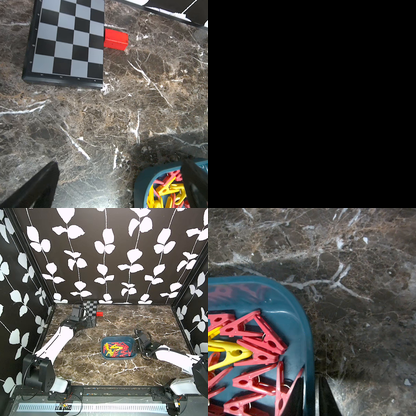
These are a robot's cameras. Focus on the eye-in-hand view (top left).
Where along the depth axis is the box seen at [144, 176], counting from the camera? Round it.
Answer: 0.25 metres, roughly.
Find the depth of the small red block seen at [115, 39]. Round it.
Answer: I'd say 0.30 metres.
Sanity check: how long is the small red block seen at [115, 39] really? Round it.
Answer: Somewhere around 0.06 metres.
